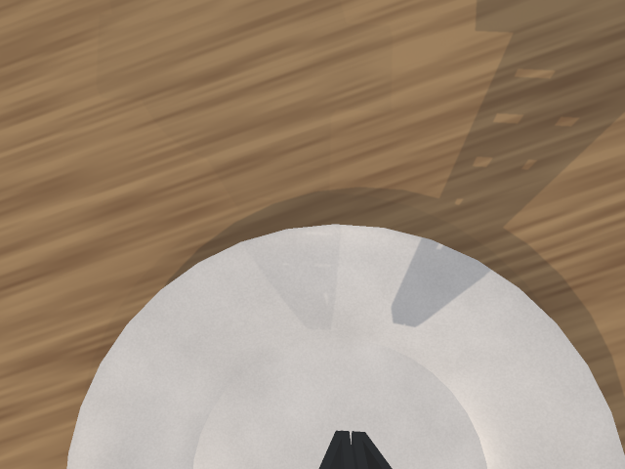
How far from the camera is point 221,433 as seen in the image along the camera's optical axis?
0.15m

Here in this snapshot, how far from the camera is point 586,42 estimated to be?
0.15 m

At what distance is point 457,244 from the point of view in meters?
0.15

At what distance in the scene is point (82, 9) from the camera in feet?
0.52

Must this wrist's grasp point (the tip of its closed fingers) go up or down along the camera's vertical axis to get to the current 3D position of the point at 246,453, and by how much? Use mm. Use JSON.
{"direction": "down", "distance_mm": 22}

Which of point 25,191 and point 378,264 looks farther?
point 25,191

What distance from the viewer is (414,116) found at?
15.0 cm

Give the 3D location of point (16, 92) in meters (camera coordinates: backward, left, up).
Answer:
(-0.158, 0.115, 0.055)

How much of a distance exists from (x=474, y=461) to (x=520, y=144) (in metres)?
0.11

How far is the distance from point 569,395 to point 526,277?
0.04 m

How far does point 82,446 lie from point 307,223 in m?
0.11

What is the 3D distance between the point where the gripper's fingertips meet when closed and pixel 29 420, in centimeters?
12.6

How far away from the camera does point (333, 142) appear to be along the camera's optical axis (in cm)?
15.1

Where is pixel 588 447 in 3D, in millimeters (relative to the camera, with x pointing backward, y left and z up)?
(-130, -88, -68)

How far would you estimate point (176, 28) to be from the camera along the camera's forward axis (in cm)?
15.5

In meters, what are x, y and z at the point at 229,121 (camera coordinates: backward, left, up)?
(-0.153, 0.031, 0.043)

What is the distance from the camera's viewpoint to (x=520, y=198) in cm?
14.7

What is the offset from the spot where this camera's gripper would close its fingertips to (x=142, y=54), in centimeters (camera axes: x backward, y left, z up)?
(-4.8, 7.5, 12.5)

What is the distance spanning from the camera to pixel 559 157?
0.15 metres

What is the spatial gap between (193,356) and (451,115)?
0.13 m

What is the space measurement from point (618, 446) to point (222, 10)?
0.665ft

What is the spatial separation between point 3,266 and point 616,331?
228 millimetres
